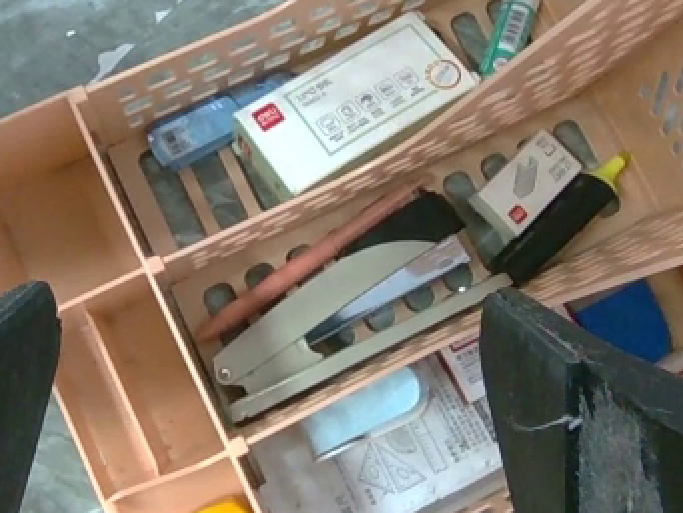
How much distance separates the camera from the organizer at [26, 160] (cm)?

about 36.6 cm

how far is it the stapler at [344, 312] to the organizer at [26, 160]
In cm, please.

about 16.9 cm

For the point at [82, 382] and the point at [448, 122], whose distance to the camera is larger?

the point at [82, 382]

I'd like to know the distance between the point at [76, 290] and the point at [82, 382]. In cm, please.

about 4.8 cm

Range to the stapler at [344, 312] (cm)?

about 38.3 cm

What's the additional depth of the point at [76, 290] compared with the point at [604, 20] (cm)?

about 13.2 cm

